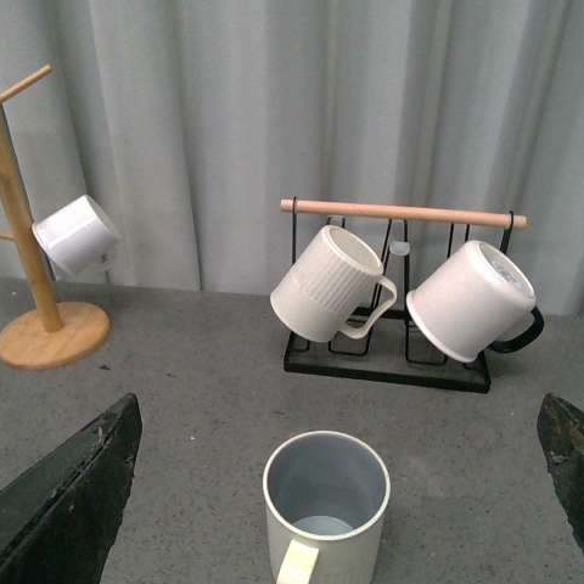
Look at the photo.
Question: If the finely ribbed white mug at pixel x=326, y=284 were exchanged with the smooth white mug at pixel x=471, y=301, would the finely ribbed white mug at pixel x=326, y=284 have to travel rightward in the camera's view?
Answer: yes

Question: Would it be wrong to deny that the finely ribbed white mug at pixel x=326, y=284 is to the right of the smooth white mug at pixel x=471, y=301, from the camera's perspective?
Answer: no

